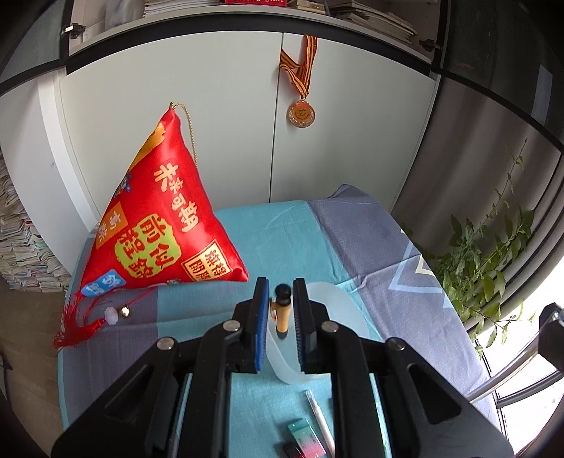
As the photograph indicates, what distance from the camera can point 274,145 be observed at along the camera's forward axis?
509mm

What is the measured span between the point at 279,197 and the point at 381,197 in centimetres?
42.1

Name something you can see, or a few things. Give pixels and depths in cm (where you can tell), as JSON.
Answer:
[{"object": "white pen", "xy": [321, 419]}, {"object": "tassel", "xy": [84, 334]}, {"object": "red triangular cushion", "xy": [159, 215], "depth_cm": 17.1}, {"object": "black cap", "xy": [283, 292], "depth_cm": 11.4}, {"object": "hanging medal", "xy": [301, 113], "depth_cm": 44.7}, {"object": "pink-green eraser", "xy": [307, 440]}]

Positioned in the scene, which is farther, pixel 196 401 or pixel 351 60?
pixel 351 60

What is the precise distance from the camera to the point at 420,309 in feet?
0.81

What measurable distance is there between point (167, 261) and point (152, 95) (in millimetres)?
376

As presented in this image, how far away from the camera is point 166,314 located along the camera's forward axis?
21.6 cm

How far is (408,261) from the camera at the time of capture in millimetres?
305

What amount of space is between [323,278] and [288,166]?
37.5 cm

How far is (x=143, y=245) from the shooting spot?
0.553 ft

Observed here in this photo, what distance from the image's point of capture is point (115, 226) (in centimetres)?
15.7

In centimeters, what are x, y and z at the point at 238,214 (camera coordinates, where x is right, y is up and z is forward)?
(-7.4, 2.5, 35.0)

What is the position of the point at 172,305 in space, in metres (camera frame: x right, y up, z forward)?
(-0.133, -0.092, 0.225)

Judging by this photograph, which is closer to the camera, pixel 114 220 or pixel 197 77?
pixel 114 220

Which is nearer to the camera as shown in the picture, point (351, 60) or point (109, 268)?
point (109, 268)

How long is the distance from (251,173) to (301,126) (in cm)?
17.9

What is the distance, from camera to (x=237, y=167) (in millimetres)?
521

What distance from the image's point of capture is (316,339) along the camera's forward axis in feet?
0.25
